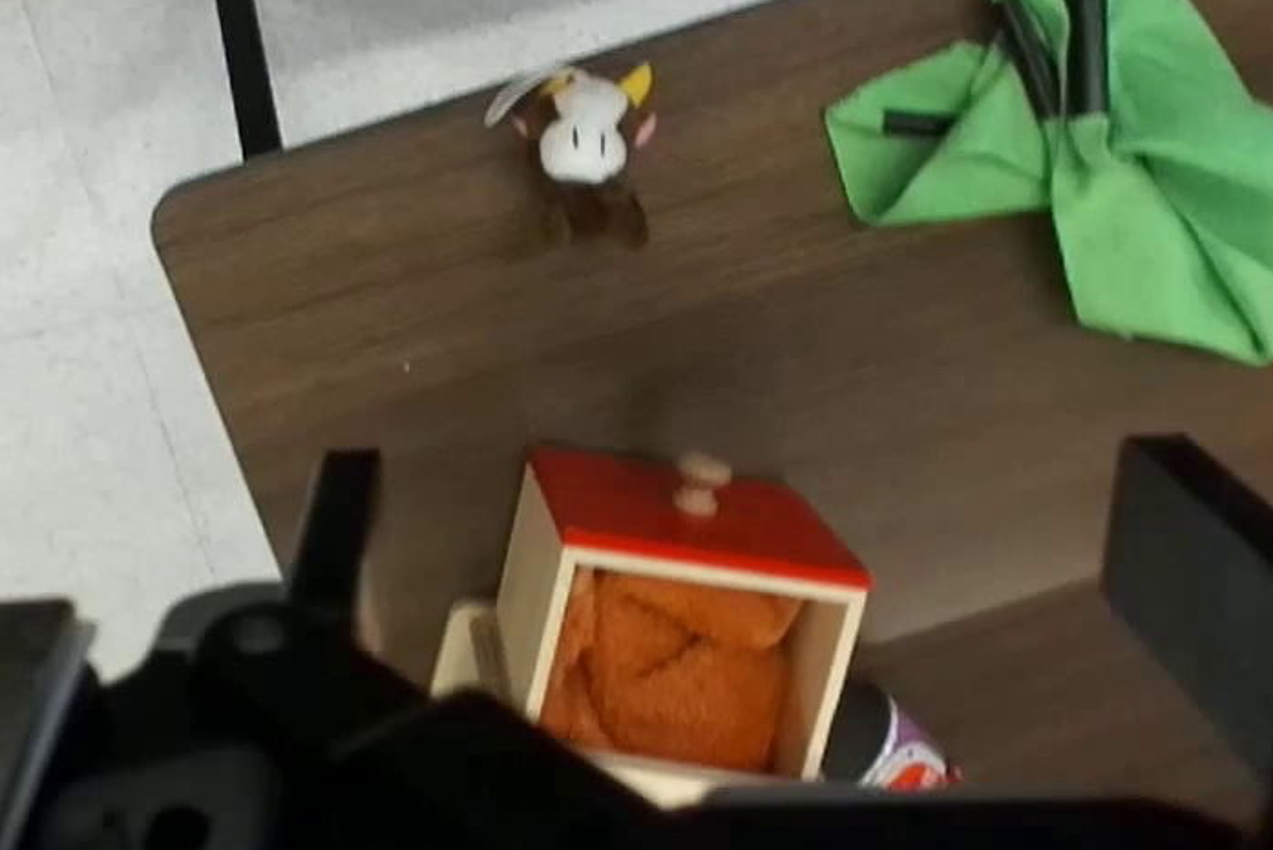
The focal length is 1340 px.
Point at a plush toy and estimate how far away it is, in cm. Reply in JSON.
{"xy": [578, 117], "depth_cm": 49.7}
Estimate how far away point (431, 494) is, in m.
0.560
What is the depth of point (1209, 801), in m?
0.636
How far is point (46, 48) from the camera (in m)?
1.175
